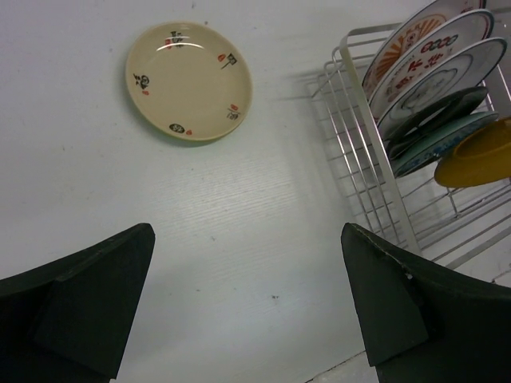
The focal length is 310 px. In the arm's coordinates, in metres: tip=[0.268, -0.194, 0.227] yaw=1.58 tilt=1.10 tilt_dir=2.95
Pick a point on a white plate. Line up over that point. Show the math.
White plate: at (469, 28)
Going straight down, the gripper lands at: (181, 243)
Gap right in the image ≈ 0.291 m
Gap up in the image ≈ 0.239 m
Image right, in the arm's axes = (cos(yaw), sin(yaw)) = (cos(1.58), sin(1.58)) = (-0.009, 1.000)
Image up, in the arm's axes = (-sin(yaw), cos(yaw)) = (-1.000, -0.009)
Move = gap right × image right + gap up × image up = 0.291 × (-0.009, 1.000) + 0.239 × (-1.000, -0.009) = (-0.242, 0.289) m
New position = tip + move = (0.268, -0.194) + (-0.242, 0.289) = (0.026, 0.095) m
Distance to move = √((-0.242)² + 0.289²) = 0.377 m
Lined up already (within 0.02 m)? 0.377 ≥ 0.02, so no
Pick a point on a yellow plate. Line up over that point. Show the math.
Yellow plate: at (480, 161)
Going straight down, the gripper lands at: (181, 243)
Gap right in the image ≈ 0.303 m
Gap up in the image ≈ 0.087 m
Image right, in the arm's axes = (cos(yaw), sin(yaw)) = (cos(1.58), sin(1.58)) = (-0.009, 1.000)
Image up, in the arm's axes = (-sin(yaw), cos(yaw)) = (-1.000, -0.009)
Move = gap right × image right + gap up × image up = 0.303 × (-0.009, 1.000) + 0.087 × (-1.000, -0.009) = (-0.090, 0.302) m
New position = tip + move = (0.268, -0.194) + (-0.090, 0.302) = (0.178, 0.108) m
Distance to move = √((-0.090)² + 0.302²) = 0.315 m
Lined up already (within 0.02 m)? 0.315 ≥ 0.02, so no
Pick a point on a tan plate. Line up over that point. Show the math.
Tan plate: at (188, 81)
Going straight down, the gripper lands at: (181, 243)
Gap right in the image ≈ 0.000 m
Gap up in the image ≈ 0.199 m
Image right, in the arm's axes = (cos(yaw), sin(yaw)) = (cos(1.58), sin(1.58)) = (-0.009, 1.000)
Image up, in the arm's axes = (-sin(yaw), cos(yaw)) = (-1.000, -0.009)
Move = gap right × image right + gap up × image up = 0.000 × (-0.009, 1.000) + 0.199 × (-1.000, -0.009) = (-0.199, -0.002) m
New position = tip + move = (0.268, -0.194) + (-0.199, -0.002) = (0.069, -0.196) m
Distance to move = √((-0.199)² + (-0.002)²) = 0.199 m
Lined up already (within 0.02 m)? 0.199 ≥ 0.02, so no
